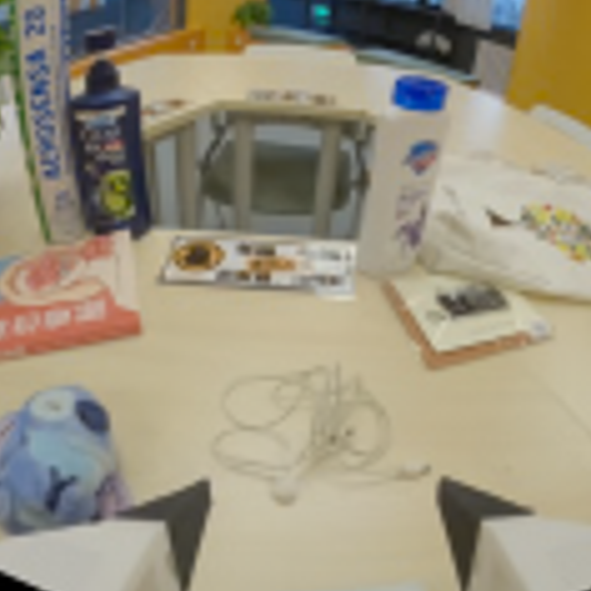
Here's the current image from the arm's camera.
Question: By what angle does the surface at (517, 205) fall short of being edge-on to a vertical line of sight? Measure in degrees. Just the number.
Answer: 88

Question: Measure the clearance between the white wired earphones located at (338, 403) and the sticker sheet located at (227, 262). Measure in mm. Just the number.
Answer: 105

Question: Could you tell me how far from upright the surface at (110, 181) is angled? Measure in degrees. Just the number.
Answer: 2

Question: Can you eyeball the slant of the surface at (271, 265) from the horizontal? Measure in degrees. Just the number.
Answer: 0

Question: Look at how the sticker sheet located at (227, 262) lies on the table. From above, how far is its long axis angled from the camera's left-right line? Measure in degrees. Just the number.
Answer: 2

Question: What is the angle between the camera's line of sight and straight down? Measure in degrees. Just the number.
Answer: 49

